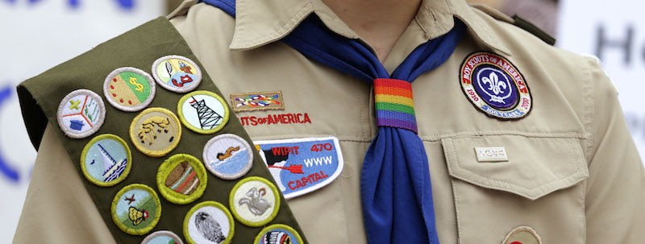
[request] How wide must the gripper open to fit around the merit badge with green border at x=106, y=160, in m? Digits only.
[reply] 0.038
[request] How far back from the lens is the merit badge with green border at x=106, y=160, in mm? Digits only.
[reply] 811
